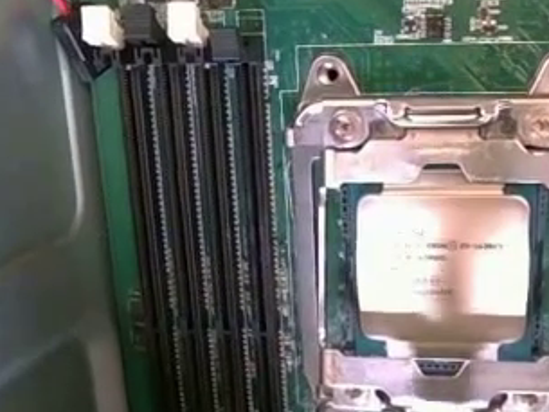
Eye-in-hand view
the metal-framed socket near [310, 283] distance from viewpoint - 0.186 meters
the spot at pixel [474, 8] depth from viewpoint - 0.164 meters
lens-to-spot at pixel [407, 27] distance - 0.169 meters
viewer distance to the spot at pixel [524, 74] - 0.163 meters
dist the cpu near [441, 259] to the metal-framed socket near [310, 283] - 0.036 meters
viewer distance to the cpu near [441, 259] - 0.170 meters
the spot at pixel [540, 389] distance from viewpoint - 0.172 meters
